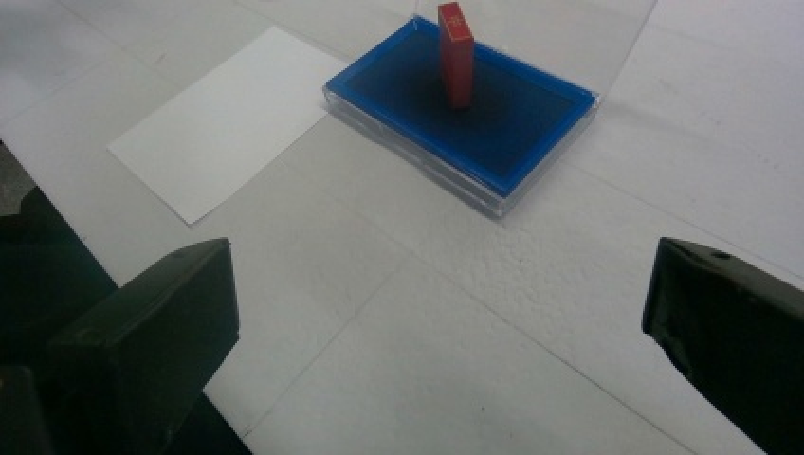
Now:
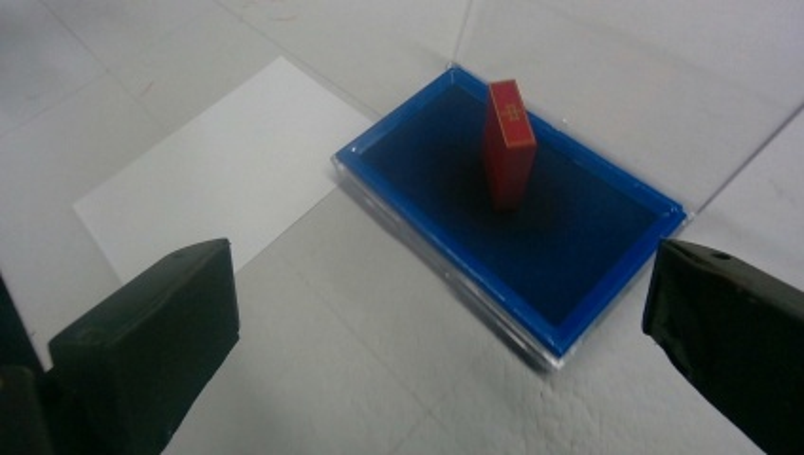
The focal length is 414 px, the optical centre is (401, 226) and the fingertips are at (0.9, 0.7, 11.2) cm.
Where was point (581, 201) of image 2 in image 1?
[516, 97]
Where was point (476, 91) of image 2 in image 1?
[434, 32]
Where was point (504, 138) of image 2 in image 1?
[450, 36]
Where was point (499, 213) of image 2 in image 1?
[456, 111]
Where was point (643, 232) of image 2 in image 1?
[563, 112]
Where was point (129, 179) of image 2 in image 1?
[153, 124]
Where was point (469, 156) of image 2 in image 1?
[430, 75]
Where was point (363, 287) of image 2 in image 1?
[354, 177]
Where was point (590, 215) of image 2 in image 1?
[524, 105]
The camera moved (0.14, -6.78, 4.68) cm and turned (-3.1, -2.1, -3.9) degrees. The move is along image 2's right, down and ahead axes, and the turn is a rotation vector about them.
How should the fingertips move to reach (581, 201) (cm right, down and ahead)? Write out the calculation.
Match in image 1: (516, 97)
Lens distortion: small
Without the rotation = (516, 97) rotated by (3.1, 2.1, 3.9) degrees = (544, 79)
Disparity in y = 79 - 201 = -122 px
Pixels from centre = 79 - 226 = -147 px
Depth = (focal length × move down - pixels from centre × move ahead) / disparity = (414 × (-6.78) - (-147) × 4.68) / (-122) = (-2806.92 - (-687.96)) / (-122) = -2118.96 / (-122) = 17.4 cm
Right of the camera = (x - centre x) × depth / focal length = (581 - 401) × 17.4 / 414 = 7.6 cm
Down from the camera = (y - centre y) × depth / focal length = (201 - 226) × 17.4 / 414 = -1.1 cm
From the fingertips = (right, down, depth) - fingertips = (7.6, -1.1, 17.4) - (0.9, 0.7, 11.2) = (6.7, -1.8, 6.2) cm
Is that point where the fingertips would close? no
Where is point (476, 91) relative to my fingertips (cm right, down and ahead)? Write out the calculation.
Match in image 1: (434, 32)
Lens distortion: small
Without the rotation = (434, 32) rotated by (3.1, 2.1, 3.9) degrees = (465, 6)
Disparity in y = 6 - 91 = -85 px
Pixels from centre = 6 - 226 = -220 px
Depth = (focal length × move down - pixels from centre × move ahead) / disparity = (414 × (-6.78) - (-220) × 4.68) / (-85) = (-2806.92 - (-1029.6)) / (-85) = -1777.32 / (-85) = 20.9 cm
Right of the camera = (x - centre x) × depth / focal length = (476 - 401) × 20.9 / 414 = 3.8 cm
Down from the camera = (y - centre y) × depth / focal length = (91 - 226) × 20.9 / 414 = -6.8 cm
From the fingertips = (right, down, depth) - fingertips = (3.8, -6.8, 20.9) - (0.9, 0.7, 11.2) = (2.9, -7.5, 9.7) cm
Is that point where the fingertips would close? no
